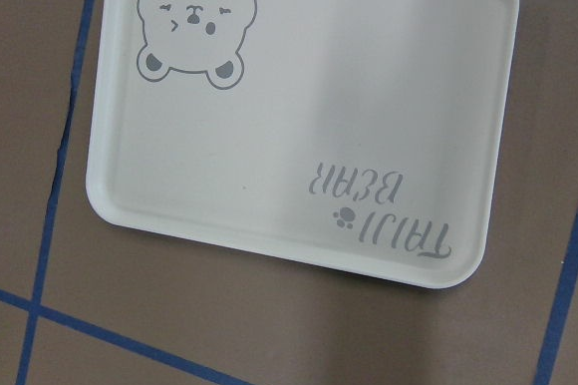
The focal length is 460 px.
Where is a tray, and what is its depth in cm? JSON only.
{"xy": [298, 104], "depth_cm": 34.1}
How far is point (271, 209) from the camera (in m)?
0.347
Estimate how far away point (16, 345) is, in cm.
40.7
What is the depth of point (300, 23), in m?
0.339
